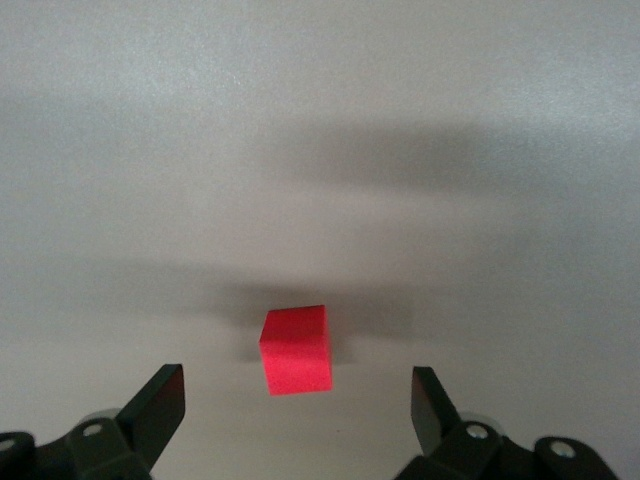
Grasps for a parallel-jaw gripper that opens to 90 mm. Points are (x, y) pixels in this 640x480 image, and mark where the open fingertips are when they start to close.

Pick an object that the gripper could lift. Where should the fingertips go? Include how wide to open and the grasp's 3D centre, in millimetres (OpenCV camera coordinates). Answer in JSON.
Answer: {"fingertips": [[253, 340], [350, 330]], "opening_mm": 55, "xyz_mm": [-12, 52, 219]}

